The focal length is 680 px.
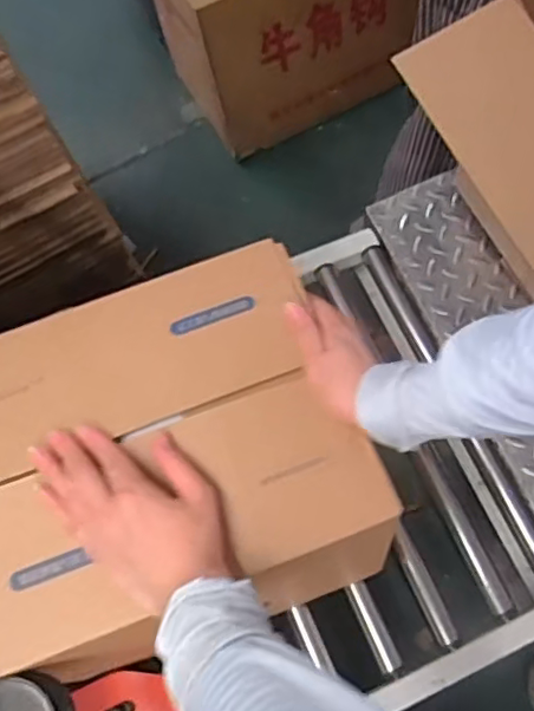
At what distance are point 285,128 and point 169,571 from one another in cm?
145.1

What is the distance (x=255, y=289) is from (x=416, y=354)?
16.78 inches

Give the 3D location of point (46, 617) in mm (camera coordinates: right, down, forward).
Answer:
(-156, 191, 497)

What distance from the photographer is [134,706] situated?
0.692 meters

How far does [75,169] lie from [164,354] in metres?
0.541

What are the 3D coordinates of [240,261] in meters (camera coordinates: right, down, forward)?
(-0.019, -0.077, 0.598)

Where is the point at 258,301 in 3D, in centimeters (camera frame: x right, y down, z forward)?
(-0.4, -4.2, 57.9)

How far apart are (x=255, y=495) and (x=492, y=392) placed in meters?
0.192

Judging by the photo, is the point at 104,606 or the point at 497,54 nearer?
the point at 104,606

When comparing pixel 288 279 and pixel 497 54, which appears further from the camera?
pixel 497 54

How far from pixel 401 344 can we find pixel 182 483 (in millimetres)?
550

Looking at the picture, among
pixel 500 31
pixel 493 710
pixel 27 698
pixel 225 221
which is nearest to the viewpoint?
pixel 27 698

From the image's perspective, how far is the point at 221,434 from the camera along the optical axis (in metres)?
0.534

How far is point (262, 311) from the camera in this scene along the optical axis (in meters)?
0.569

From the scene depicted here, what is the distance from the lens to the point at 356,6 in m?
1.585

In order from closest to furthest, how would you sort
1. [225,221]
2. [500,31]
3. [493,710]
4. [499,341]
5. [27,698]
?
[499,341]
[27,698]
[500,31]
[493,710]
[225,221]

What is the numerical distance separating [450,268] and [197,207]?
2.900 ft

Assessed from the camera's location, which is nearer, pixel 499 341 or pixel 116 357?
pixel 499 341

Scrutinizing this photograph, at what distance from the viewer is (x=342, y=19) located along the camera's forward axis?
1.579 meters

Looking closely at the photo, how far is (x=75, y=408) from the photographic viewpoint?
0.556 meters

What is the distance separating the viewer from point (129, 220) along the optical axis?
1.700 meters

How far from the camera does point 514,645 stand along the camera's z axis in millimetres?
751

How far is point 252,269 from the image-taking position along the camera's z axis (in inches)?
23.30
